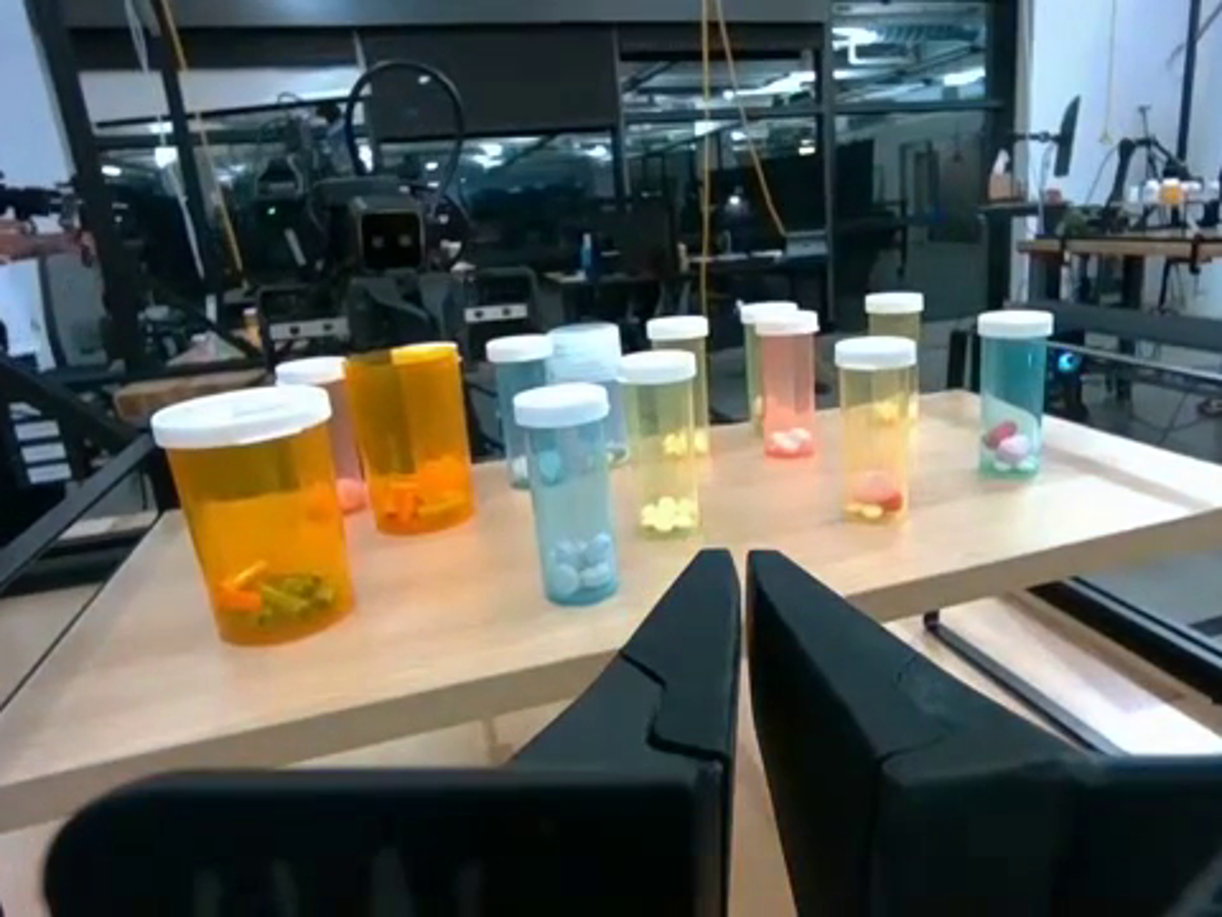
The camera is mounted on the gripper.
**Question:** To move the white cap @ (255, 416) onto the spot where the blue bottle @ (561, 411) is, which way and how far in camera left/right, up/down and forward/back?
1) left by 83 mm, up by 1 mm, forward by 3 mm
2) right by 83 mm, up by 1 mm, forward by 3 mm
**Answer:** 2

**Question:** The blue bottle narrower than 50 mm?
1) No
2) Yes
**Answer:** 2

